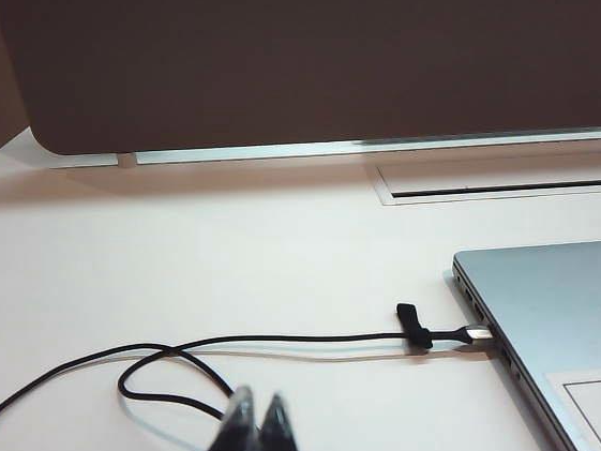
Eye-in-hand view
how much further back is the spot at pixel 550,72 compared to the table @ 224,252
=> 0.147 m.
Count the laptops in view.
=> One laptop
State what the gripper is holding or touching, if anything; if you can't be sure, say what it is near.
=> Unclear, but it is at the black cable
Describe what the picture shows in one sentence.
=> A closed grey laptop sits on a white table with a black cable plugged into its side, beneath a dark panel, with dark gripper tips at the bottom edge.
